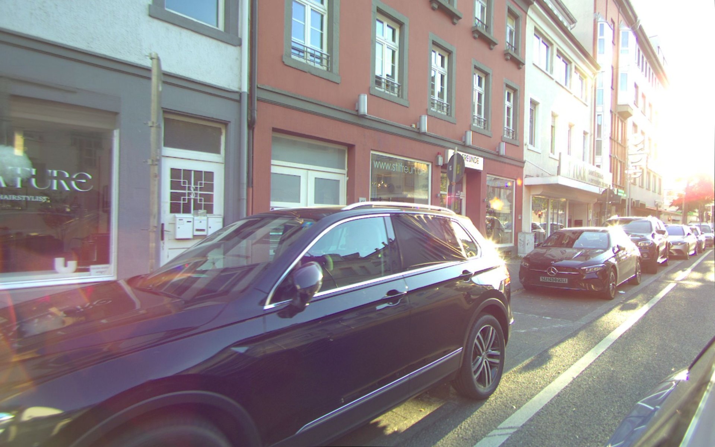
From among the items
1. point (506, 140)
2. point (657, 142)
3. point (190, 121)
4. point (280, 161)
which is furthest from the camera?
point (657, 142)

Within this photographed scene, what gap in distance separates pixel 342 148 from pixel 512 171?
27.4 feet

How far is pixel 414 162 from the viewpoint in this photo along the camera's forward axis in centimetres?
1105

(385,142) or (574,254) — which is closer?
(574,254)

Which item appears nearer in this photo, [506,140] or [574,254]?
[574,254]

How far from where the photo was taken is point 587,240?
10.2 metres

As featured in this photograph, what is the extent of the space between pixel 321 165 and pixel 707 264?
1478 centimetres

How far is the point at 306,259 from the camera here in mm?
3578

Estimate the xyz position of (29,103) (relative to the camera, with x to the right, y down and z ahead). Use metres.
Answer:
(-4.08, -1.40, 4.67)

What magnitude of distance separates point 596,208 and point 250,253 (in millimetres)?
23974

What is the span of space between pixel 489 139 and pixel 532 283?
6.13 metres

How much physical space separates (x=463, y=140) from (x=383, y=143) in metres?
3.58

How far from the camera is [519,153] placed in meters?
14.4

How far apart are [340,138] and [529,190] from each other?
10.3 metres

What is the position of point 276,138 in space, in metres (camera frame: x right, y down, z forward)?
(-1.52, -1.54, 7.35)

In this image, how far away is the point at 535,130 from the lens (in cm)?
1594

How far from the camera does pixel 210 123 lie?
6326 millimetres

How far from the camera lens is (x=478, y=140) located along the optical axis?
1218 centimetres

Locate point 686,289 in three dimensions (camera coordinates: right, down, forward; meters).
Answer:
(7.48, 1.53, 8.29)

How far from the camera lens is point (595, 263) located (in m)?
7.37

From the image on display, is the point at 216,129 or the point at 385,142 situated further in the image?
the point at 385,142

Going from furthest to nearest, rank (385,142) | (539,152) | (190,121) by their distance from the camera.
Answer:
(539,152), (385,142), (190,121)

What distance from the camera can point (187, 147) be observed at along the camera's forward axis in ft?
20.0
